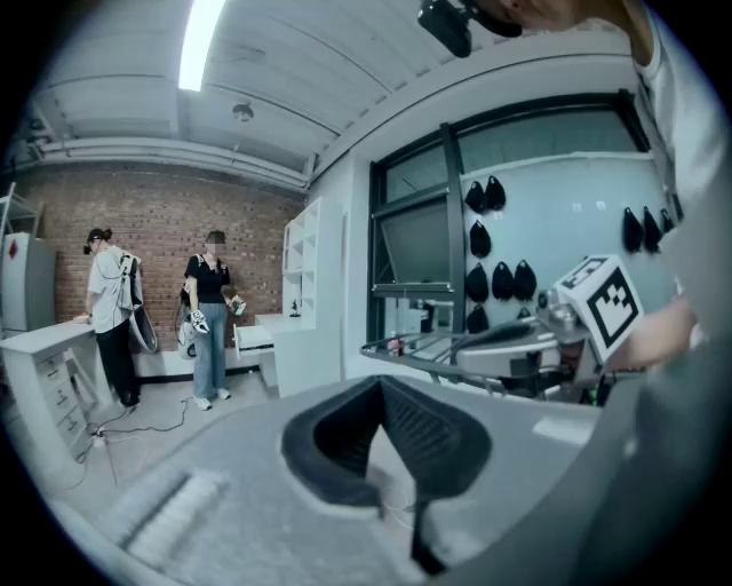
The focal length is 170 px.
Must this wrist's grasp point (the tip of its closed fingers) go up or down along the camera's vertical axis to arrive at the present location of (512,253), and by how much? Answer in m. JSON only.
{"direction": "up", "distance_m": 0.292}

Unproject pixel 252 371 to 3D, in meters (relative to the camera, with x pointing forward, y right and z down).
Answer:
(1.791, -1.533, 1.035)

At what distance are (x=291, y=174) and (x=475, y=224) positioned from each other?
2.089 metres

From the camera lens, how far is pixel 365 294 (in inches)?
69.01

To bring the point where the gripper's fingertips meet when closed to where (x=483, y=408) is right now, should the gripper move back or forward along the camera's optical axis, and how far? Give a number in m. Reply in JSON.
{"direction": "back", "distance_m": 0.057}

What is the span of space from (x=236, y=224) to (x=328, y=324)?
1.689m

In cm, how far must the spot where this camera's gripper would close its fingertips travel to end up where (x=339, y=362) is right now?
159.4

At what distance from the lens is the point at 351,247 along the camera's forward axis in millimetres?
1617

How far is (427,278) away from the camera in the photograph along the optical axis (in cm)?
159.3

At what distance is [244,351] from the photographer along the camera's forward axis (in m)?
0.993

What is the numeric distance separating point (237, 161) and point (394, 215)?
188.6cm

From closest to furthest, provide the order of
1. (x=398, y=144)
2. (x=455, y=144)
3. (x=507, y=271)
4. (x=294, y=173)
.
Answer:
(x=507, y=271)
(x=455, y=144)
(x=398, y=144)
(x=294, y=173)

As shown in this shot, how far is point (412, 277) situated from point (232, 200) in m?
2.327

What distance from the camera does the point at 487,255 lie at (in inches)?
42.65

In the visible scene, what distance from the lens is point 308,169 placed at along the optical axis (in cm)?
190.1

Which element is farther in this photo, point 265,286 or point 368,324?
point 265,286

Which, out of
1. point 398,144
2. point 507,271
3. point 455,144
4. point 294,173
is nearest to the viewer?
point 507,271

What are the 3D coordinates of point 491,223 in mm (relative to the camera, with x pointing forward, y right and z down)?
(1056, 835, -468)

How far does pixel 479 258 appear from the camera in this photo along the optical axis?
1.123m

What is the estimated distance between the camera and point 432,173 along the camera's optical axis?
1.446 meters

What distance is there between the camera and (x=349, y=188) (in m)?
1.614

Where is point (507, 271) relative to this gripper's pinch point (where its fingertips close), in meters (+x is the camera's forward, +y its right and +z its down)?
(0.840, 0.845, -0.165)

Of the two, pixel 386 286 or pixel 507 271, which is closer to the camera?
pixel 507 271

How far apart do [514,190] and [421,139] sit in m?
1.032

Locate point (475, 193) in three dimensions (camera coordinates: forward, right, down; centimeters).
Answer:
(105.0, 72.5, -68.6)

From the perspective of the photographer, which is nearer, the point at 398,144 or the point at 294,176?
the point at 398,144

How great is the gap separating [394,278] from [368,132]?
1.579 m
